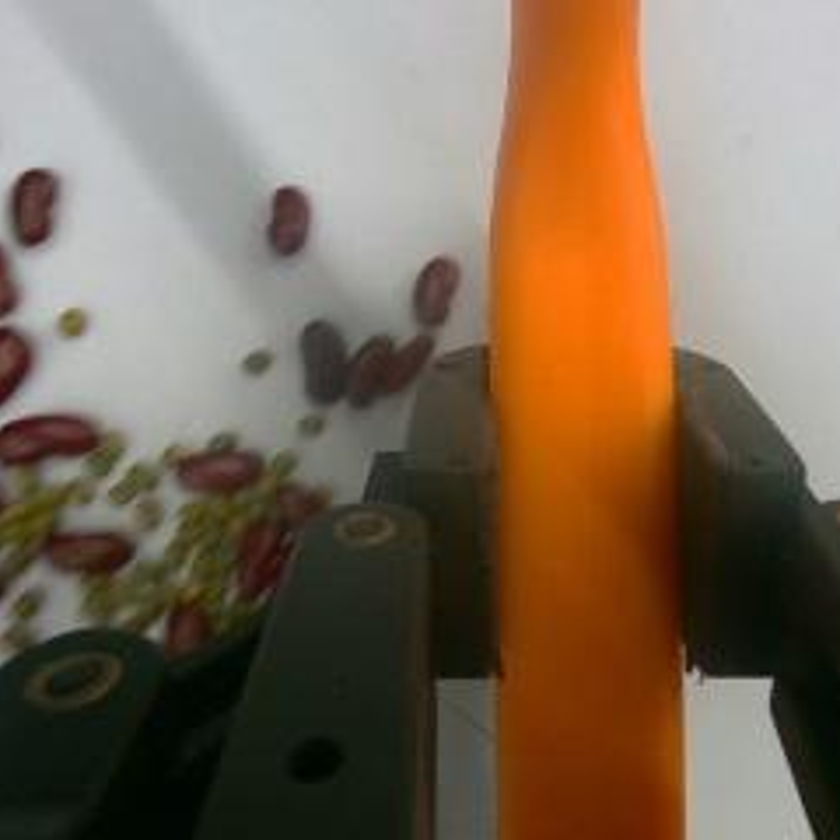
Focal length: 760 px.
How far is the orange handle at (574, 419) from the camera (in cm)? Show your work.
Real size: about 1.8 cm
Edges: (499, 421), (674, 418)
Size in pixels = sqrt((674 - 499)^2 + (421 - 418)^2) = 175 px
Depth = focal length * real size / size in pixels = 760 * 1.8 / 175 = 7.8 cm
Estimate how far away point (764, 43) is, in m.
0.22
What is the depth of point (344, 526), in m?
0.07
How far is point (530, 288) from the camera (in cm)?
7.8
